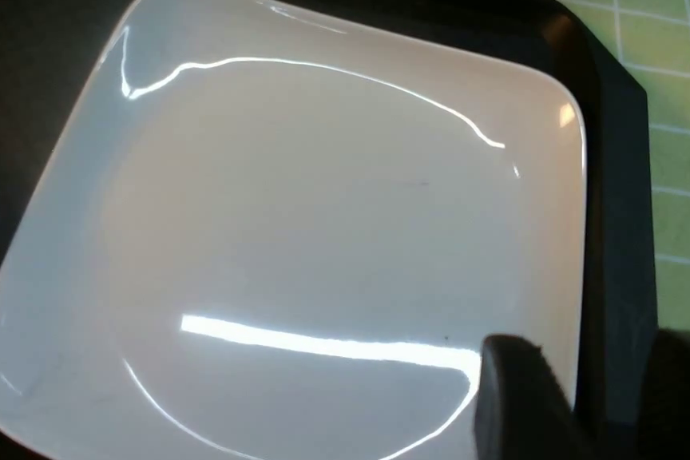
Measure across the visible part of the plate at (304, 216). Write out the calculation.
Physical size ≈ 24.7 cm
Opposite edges: (33, 196), (578, 341)
Size in pixels = √((578 - 33)² + (341 - 196)²) = 564 px
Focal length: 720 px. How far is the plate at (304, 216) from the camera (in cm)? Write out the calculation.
Depth = focal length · physical size / size in pixels = 720 · 24.7 / 564 = 31.5 cm
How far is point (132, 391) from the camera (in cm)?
29.5
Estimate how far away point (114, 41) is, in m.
0.357
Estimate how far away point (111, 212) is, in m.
0.330
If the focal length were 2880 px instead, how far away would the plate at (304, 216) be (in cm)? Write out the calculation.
Depth = focal length · physical size / size in pixels = 2880 · 24.7 / 564 = 126.1 cm
